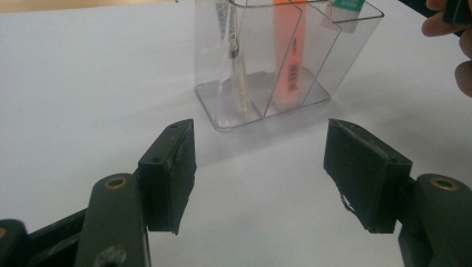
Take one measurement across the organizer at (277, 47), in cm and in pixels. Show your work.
Physical size ≈ 13.1 cm
Edges: (195, 65), (351, 65)
Size in the image = 351 - 195 = 156 px
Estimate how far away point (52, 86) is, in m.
0.20
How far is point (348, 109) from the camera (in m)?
0.24
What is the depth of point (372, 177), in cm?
7.6
